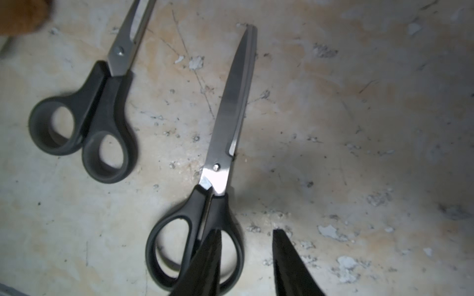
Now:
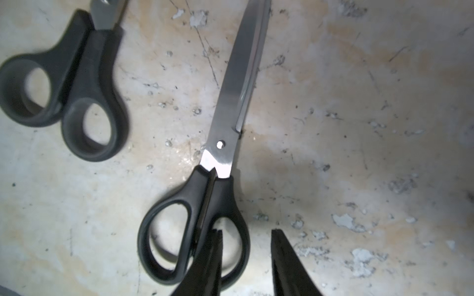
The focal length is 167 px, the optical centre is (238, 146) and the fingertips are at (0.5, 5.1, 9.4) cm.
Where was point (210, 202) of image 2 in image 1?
[208, 217]
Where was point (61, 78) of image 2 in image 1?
[83, 115]
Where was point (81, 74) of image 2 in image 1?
[99, 112]
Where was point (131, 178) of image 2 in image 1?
[139, 196]
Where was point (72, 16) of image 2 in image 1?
[93, 66]
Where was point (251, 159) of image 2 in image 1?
[244, 178]
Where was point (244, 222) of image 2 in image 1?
[238, 233]
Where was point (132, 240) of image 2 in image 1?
[141, 251]
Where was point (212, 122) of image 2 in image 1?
[209, 147]
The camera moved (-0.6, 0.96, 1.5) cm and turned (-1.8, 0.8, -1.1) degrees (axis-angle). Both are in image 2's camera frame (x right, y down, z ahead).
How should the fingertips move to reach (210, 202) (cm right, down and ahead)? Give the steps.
Match in image 1: (208, 217)
Lens distortion: small
Without the rotation = (208, 217) rotated by (1.8, -0.8, 1.1) degrees = (205, 210)
Disparity in y = 210 - 202 = 8 px, too small to triangulate
Depth ≈ 9.6 cm
Right of the camera ≈ -1.7 cm
Down from the camera ≈ 3.0 cm
From the fingertips = (right, down, depth) - fingertips = (-1.7, 3.0, 9.6) - (0.5, 5.1, 9.4) = (-2.2, -2.1, 0.2) cm
Would the fingertips close on that exact spot? no
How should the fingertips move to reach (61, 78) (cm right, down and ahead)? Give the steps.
Match in image 1: (83, 115)
Lens distortion: small
Without the rotation = (83, 115) rotated by (1.8, -0.8, 1.1) degrees = (78, 106)
Disparity in y = 106 - 78 = 28 px
Pixels from centre = 106 - 146 = -40 px
Depth = (focal length · move down - pixels from centre · move ahead) / disparity = (167 · 0.96 - (-40) · 1.5) / 28 = (160.32 - (-60)) / 28 = 220.32 / 28 = 7.9 cm
Right of the camera ≈ -8.4 cm
Down from the camera ≈ -3.0 cm
From the fingertips = (right, down, depth) - fingertips = (-8.4, -3.0, 7.9) - (0.5, 5.1, 9.4) = (-8.9, -8.1, -1.5) cm
Would the fingertips close on that exact spot? no
